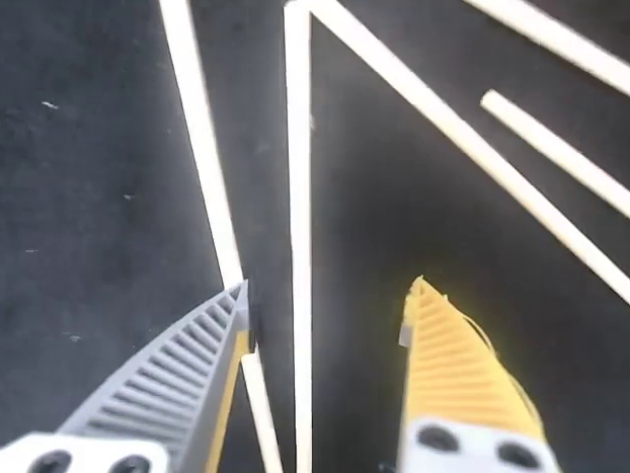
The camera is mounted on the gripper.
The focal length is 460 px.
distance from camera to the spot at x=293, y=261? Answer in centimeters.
15.4 cm
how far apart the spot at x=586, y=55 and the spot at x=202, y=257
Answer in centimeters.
13.4 cm
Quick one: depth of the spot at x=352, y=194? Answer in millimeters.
148 mm
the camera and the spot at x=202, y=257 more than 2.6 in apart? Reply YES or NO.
YES
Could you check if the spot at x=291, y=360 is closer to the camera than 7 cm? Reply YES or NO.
NO
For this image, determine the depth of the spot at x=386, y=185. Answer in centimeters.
14.8 cm
